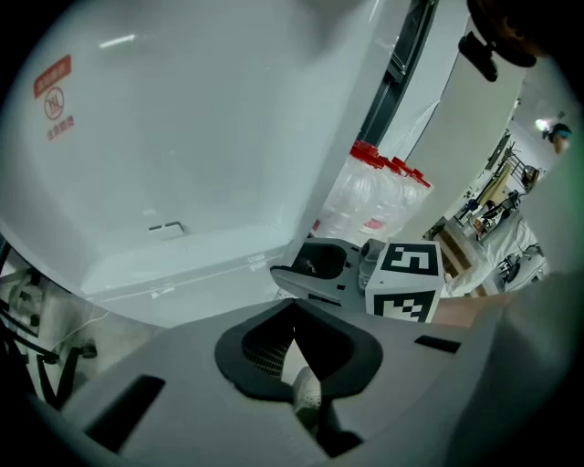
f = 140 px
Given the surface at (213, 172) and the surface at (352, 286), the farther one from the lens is the surface at (352, 286).
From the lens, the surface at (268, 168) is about 0.104 meters away.
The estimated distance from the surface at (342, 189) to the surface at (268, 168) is 0.338 meters.
